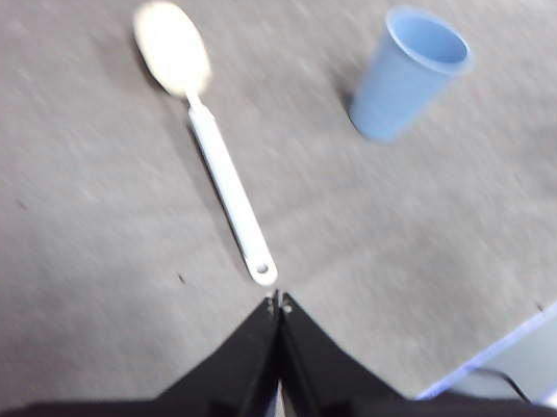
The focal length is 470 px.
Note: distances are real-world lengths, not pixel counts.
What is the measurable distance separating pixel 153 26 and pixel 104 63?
5.9cm

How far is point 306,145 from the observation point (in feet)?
1.49

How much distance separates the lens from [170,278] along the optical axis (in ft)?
1.09

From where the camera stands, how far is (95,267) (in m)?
0.32

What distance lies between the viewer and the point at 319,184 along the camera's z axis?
42.8 cm

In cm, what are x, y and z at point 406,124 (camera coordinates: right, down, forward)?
(12.7, -8.4, 47.2)

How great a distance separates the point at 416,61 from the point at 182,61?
208mm

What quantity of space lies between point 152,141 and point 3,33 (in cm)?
16.6

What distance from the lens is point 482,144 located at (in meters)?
0.54

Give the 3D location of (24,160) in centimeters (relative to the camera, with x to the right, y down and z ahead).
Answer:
(-18.7, -3.5, 35.1)

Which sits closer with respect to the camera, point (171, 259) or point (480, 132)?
point (171, 259)

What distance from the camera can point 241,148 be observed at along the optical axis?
424mm

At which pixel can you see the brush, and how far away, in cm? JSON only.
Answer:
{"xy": [210, 140], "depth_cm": 39.2}

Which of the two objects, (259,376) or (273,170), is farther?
(273,170)

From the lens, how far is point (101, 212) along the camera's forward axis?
1.136 ft

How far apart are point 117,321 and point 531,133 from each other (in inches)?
20.51

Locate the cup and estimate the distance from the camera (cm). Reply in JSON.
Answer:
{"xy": [408, 73], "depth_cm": 43.3}

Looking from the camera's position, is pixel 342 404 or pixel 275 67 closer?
pixel 342 404

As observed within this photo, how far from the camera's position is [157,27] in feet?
1.36
